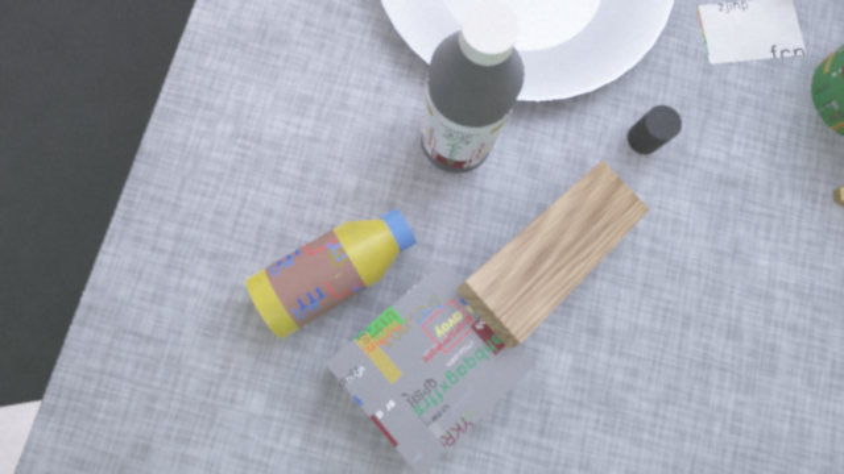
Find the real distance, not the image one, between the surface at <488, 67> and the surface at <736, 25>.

approx. 30.4 centimetres

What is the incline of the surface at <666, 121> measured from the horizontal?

approx. 0°

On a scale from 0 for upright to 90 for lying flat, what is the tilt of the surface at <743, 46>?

approx. 90°

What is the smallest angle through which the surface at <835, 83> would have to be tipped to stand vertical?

approx. 4°

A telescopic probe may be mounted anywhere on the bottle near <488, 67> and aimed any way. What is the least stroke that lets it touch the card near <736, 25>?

approx. 19.7 centimetres

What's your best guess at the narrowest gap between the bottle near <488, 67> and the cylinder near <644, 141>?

approx. 11.0 centimetres

